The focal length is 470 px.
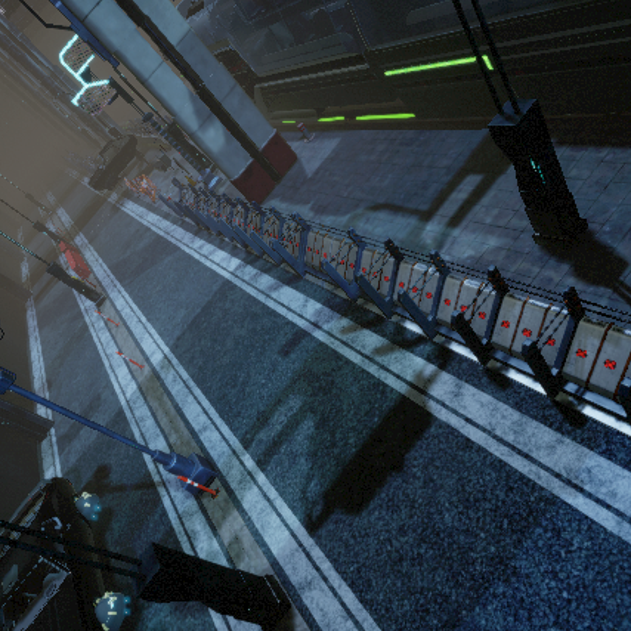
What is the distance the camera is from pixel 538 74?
9212 millimetres

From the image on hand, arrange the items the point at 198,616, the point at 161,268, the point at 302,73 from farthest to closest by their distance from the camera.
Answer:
1. the point at 161,268
2. the point at 302,73
3. the point at 198,616

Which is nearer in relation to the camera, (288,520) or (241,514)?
(288,520)

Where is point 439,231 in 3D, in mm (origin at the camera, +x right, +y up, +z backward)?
(2585, 1701, -9986)

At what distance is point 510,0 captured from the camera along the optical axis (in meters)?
9.62

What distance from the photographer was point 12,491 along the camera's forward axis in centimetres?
1341

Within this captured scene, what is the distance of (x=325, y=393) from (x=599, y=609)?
5548 millimetres

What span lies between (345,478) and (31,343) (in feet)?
74.9

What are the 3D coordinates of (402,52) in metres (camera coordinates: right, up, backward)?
(1.99, 5.88, -11.31)

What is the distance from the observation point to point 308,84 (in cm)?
1542

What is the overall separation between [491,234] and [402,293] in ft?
8.67

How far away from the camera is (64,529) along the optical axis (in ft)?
30.2

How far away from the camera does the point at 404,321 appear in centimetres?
902

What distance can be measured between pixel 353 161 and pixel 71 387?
13032mm

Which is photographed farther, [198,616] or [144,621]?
[144,621]

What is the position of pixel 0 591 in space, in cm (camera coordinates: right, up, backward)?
(-581, -512, -838)

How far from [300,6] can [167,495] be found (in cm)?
1256

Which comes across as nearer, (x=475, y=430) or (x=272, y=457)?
(x=475, y=430)

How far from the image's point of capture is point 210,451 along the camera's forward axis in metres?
10.4

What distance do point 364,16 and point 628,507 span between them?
446 inches

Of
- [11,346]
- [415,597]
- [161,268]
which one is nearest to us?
[415,597]

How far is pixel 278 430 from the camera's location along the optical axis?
942 cm

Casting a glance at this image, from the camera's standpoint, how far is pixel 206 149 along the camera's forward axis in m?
15.2
